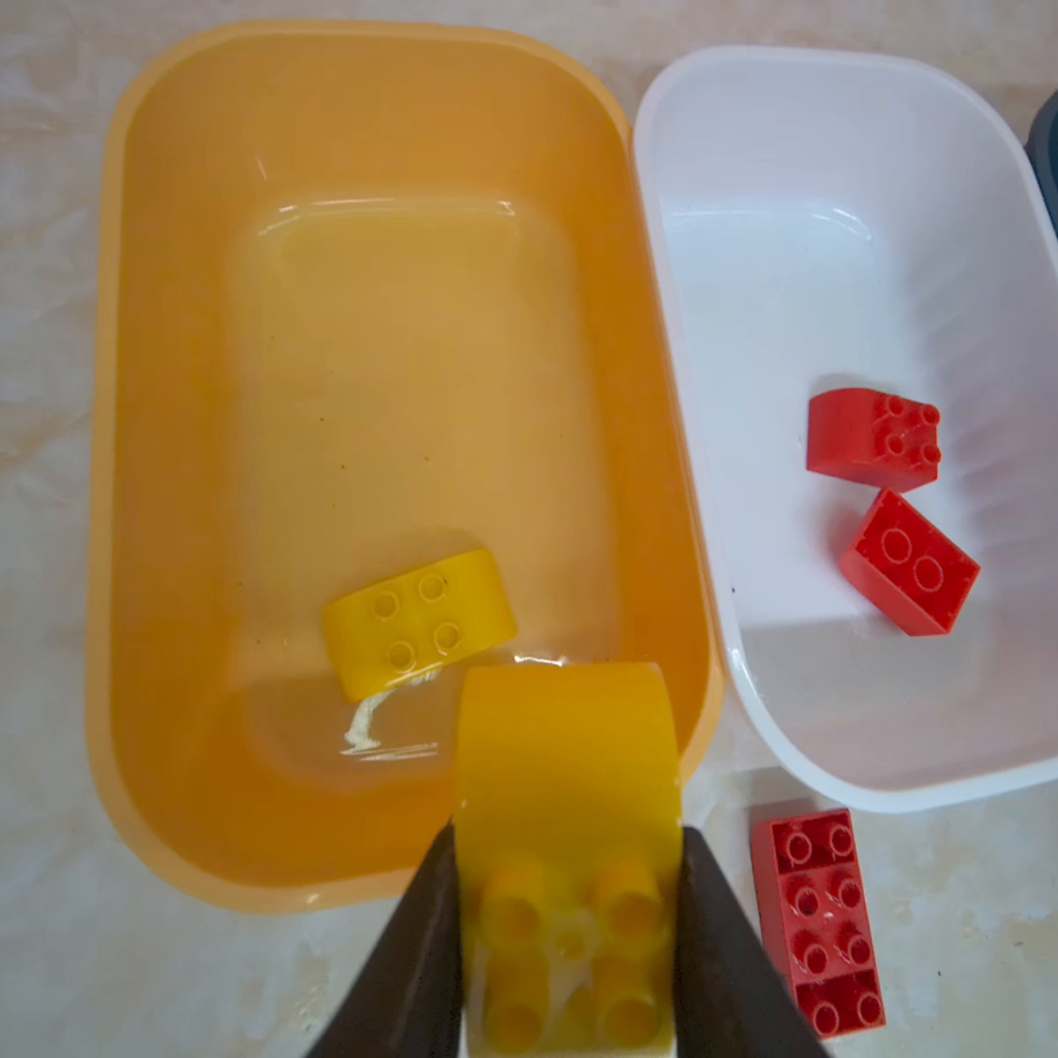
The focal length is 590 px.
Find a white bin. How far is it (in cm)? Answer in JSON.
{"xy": [856, 251], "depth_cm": 28.4}
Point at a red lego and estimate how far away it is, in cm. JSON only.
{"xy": [904, 563], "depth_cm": 23.0}
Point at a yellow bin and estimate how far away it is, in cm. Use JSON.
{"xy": [386, 372], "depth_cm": 23.6}
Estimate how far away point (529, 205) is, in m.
0.252
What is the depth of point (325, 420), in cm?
22.8
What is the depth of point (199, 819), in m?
0.153
